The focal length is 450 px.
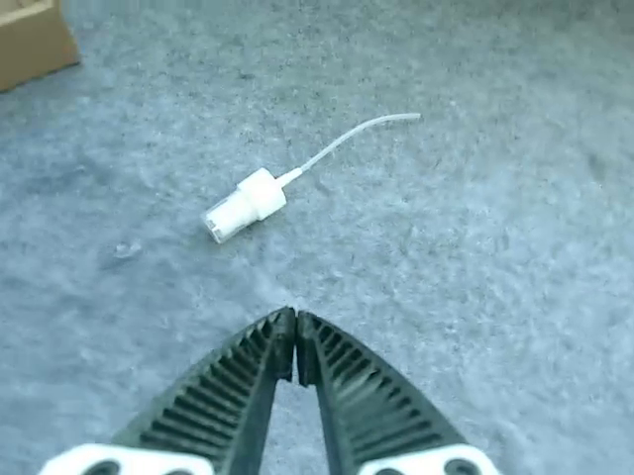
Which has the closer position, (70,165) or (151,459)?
(151,459)

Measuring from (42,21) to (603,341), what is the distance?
339 millimetres

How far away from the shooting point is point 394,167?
0.263 metres

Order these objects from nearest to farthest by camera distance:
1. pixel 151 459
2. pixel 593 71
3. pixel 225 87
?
pixel 151 459
pixel 225 87
pixel 593 71

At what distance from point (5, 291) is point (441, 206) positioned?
0.749 feet

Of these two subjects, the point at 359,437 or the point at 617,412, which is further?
the point at 617,412

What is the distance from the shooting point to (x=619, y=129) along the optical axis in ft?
0.965

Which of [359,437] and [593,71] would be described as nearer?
[359,437]

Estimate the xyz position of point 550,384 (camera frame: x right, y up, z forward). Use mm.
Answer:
(112, -74, 227)

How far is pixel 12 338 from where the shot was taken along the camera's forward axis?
0.206 metres

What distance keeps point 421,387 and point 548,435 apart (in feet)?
0.214

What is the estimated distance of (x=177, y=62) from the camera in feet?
0.895

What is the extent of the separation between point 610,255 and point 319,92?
0.197 m

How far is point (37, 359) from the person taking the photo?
20.5 cm

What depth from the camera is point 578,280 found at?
0.250 meters

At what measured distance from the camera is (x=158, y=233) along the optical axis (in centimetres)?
23.3

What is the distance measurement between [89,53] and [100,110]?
0.042 meters

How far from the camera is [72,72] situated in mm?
262

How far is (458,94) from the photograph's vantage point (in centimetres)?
28.9

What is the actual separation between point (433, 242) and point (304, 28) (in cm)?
16.6

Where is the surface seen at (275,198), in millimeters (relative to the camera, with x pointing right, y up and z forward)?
(-27, 21, 230)

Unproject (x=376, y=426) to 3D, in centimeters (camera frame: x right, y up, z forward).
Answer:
(0.9, -3.6, 8.5)

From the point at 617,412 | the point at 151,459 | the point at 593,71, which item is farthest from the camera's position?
the point at 593,71
